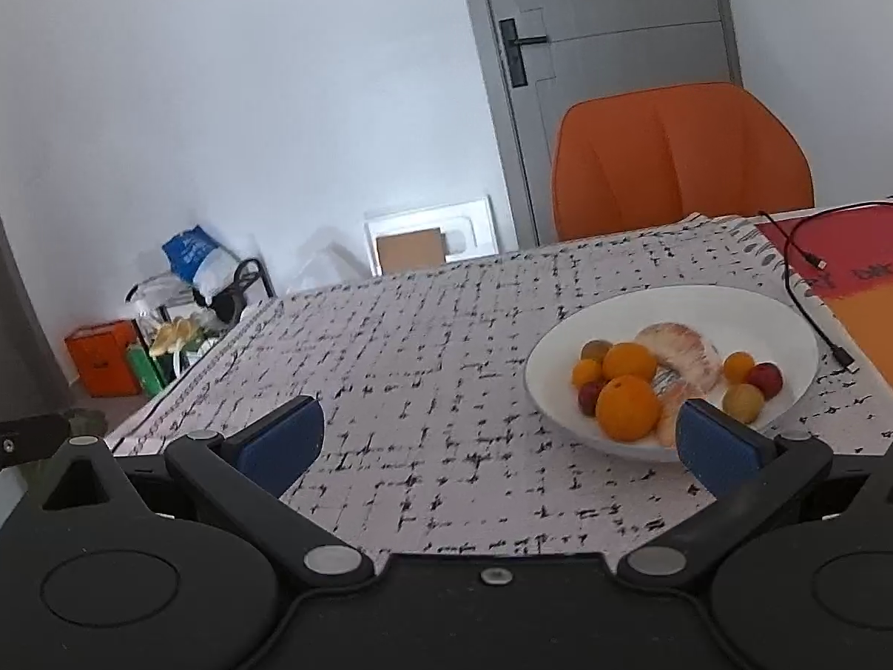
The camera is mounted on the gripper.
Tapping the white plate at 733,319 on its left edge sends it which way, away from the centre or toward the centre of the image?
away from the centre
On a slide of this picture viewed from its reverse side, which way from the small red fruit at 766,376 is the small orange fruit at 627,406, left or right?
right
If the small orange fruit at 627,406 were exchanged with the small red fruit at 766,376, would the small orange fruit at 627,406 have to travel rightward in the camera's view?
yes
